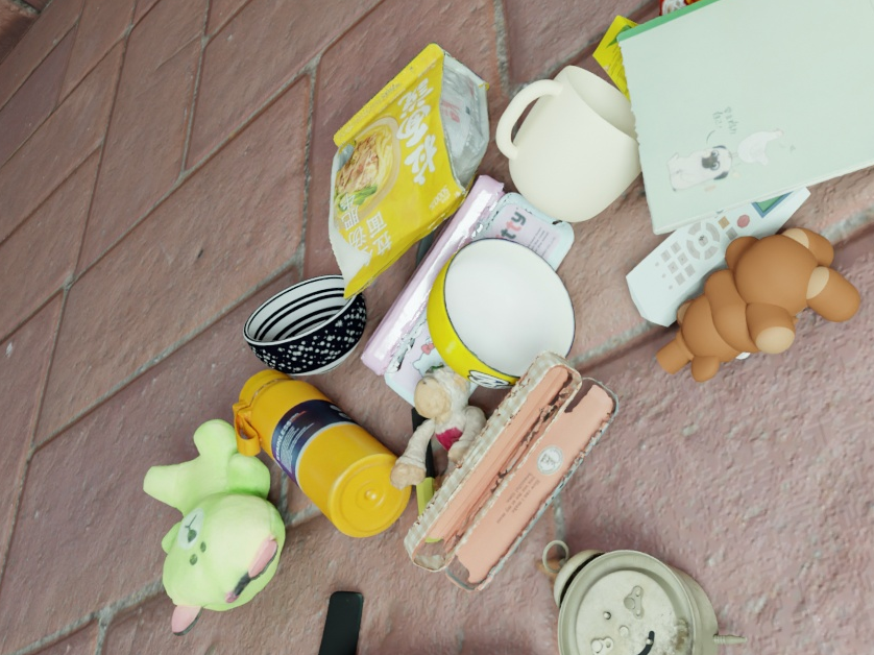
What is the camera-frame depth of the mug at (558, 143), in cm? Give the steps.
Opposite edges: (535, 81), (596, 216)
Real size across the line of sight ≈ 11.7 cm
Apparent size = √((596 − 535)² + (216 − 81)²) = 148 px
Focal length ≈ 960 px
Depth = focal length × real size ÷ apparent size = 960 × 11.7 ÷ 148 = 75.9 cm
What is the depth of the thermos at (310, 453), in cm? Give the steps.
Opposite edges: (241, 389), (400, 515)
Real size across the line of sight ≈ 18.4 cm
Apparent size = √((400 − 241)² + (515 − 389)²) = 203 px
Depth = focal length × real size ÷ apparent size = 960 × 18.4 ÷ 203 = 87.0 cm
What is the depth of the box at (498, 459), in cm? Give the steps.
Opposite edges: (579, 372), (429, 570)
Real size across the line of sight ≈ 17.9 cm
Apparent size = √((579 − 429)² + (570 − 372)²) = 248 px
Depth = focal length × real size ÷ apparent size = 960 × 17.9 ÷ 248 = 69.3 cm
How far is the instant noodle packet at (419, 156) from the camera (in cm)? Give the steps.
Opposite edges: (328, 235), (488, 85)
Real size across the line of sight ≈ 20.7 cm
Apparent size = √((488 − 328)² + (235 − 85)²) = 219 px
Depth = focal length × real size ÷ apparent size = 960 × 20.7 ÷ 219 = 90.7 cm
